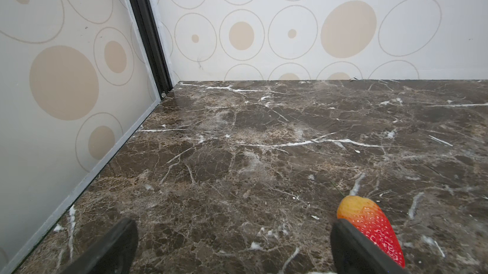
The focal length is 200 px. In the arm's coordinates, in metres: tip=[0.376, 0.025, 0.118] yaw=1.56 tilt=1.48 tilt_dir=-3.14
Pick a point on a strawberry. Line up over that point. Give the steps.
Strawberry: at (357, 209)
Going straight down, the gripper lands: below the picture
Error right in the picture ≈ 0.108 m
Error up in the picture ≈ 0.057 m
Picture right, in the arm's axes = (cos(yaw), sin(yaw)) = (cos(1.56), sin(1.56)) = (0.011, 1.000)
Picture up, in the arm's axes = (-sin(yaw), cos(yaw)) = (-1.000, 0.011)
Move = error right × picture right + error up × picture up = 0.108 × (0.011, 1.000) + 0.057 × (-1.000, 0.011) = (-0.056, 0.109) m
Goal = tip + move = (0.376, 0.025) + (-0.056, 0.109) = (0.320, 0.134) m
Length of the move = √((-0.056)² + 0.109²) = 0.123 m
Lined up already (within 0.02 m)? 0.123 ≥ 0.02, so no
